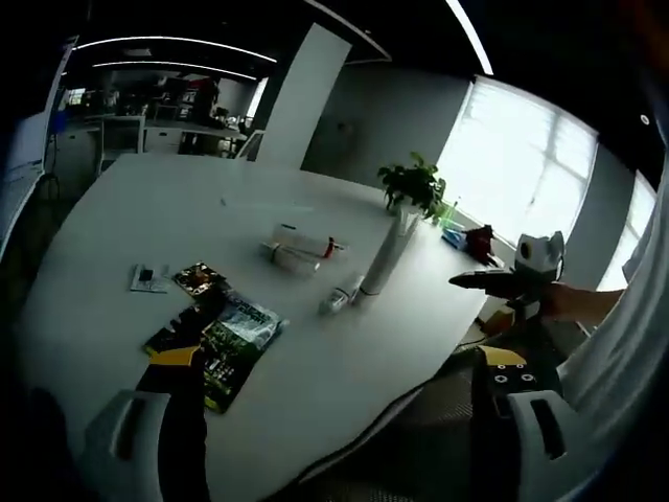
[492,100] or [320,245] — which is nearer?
[320,245]

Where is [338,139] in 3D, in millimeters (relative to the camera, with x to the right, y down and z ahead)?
(-16, -1817, 3303)

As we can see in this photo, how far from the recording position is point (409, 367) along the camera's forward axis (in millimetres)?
289

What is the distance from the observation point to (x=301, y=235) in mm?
450

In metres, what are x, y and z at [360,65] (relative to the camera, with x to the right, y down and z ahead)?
(0.371, -3.280, 2.885)

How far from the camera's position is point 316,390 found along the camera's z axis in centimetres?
21.3

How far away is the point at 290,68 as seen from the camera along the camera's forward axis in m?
2.04

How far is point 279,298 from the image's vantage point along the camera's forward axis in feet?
1.06

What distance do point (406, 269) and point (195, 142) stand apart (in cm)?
437.8

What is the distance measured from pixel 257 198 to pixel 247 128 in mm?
3259

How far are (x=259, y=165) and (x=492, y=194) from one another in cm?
233.8

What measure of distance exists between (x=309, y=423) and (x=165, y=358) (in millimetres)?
172

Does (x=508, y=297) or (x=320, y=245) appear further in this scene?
(x=320, y=245)

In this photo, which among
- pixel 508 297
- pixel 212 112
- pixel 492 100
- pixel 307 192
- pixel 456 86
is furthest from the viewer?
pixel 212 112

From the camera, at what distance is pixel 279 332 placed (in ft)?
0.88

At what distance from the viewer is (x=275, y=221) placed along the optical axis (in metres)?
0.55

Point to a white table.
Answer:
(125, 230)

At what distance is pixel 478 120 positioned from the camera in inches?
76.41

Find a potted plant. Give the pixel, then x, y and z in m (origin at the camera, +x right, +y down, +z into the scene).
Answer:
(413, 186), at (0.371, -0.320, 1.031)
